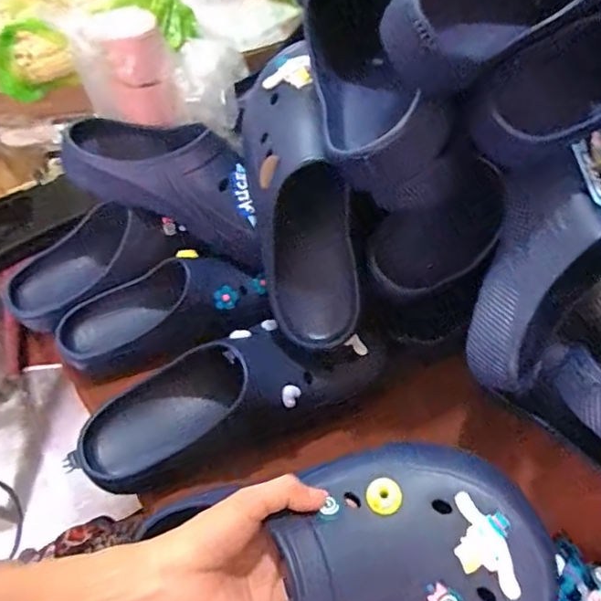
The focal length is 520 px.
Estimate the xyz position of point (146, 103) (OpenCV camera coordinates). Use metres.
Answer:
(-0.182, -0.235, 0.600)

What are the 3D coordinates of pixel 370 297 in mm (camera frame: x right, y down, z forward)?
(69, -5, 504)

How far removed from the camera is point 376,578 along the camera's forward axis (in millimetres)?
355

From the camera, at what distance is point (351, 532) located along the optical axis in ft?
1.207

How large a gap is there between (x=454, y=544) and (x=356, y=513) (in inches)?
2.66

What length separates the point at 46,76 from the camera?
0.697 m

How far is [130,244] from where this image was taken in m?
0.599

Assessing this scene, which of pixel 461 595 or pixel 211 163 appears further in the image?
pixel 211 163

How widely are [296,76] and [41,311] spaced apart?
15.00 inches

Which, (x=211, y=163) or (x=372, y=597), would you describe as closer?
(x=372, y=597)

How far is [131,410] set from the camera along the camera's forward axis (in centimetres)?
53.8

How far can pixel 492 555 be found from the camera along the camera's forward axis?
0.349 meters

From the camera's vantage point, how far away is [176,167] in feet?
1.757

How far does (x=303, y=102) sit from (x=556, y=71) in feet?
0.702

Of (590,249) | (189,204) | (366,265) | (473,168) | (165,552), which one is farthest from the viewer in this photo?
(189,204)

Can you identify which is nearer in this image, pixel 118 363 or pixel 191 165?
pixel 191 165

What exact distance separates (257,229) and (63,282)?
9.92 inches

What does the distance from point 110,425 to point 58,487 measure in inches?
30.86

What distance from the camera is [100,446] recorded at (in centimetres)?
50.5

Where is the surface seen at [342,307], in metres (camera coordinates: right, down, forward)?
(0.040, 0.005, 0.491)

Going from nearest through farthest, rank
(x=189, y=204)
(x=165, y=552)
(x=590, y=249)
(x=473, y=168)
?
(x=165, y=552) → (x=590, y=249) → (x=473, y=168) → (x=189, y=204)

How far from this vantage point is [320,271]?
486mm

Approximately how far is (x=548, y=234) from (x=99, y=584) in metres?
0.401
